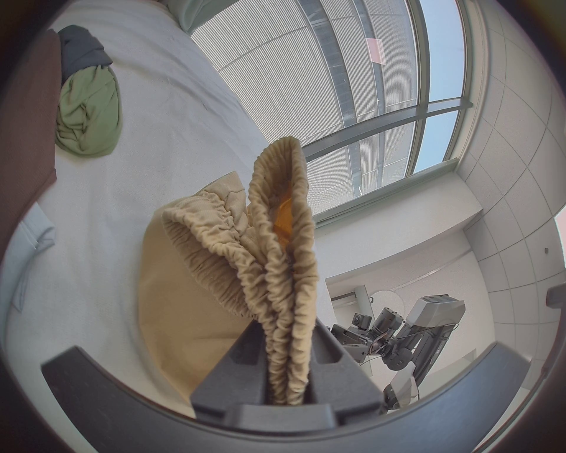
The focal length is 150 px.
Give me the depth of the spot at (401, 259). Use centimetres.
199.6 cm
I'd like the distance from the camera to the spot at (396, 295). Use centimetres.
195.8 cm
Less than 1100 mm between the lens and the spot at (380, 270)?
no
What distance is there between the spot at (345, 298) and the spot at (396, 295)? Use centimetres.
86.5 cm
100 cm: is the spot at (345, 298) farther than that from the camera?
yes
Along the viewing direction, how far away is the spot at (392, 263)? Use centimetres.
207.2 cm
